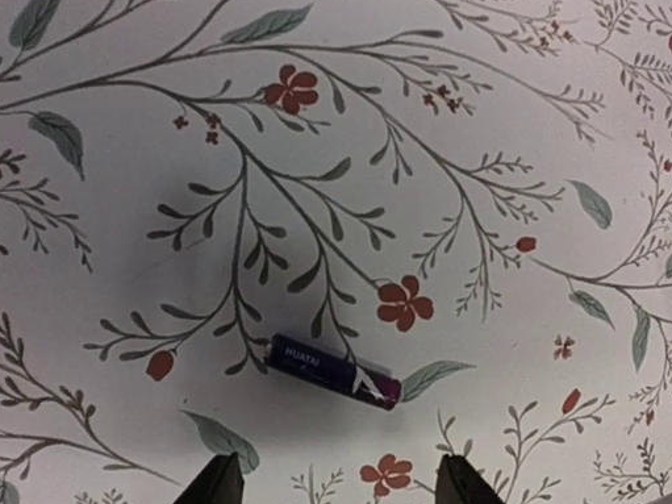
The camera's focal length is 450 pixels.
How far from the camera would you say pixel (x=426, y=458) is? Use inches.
5.8 in or so.
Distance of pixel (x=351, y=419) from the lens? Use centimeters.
Roughly 14.0 cm from the viewpoint.
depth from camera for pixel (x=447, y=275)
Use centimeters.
Looks like 14.1 cm.
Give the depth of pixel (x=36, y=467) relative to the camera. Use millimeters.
Pixel (x=36, y=467) sits about 122 mm away.
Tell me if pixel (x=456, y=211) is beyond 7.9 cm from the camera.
Yes
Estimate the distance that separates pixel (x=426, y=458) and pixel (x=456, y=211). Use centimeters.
Roughly 8.8 cm.
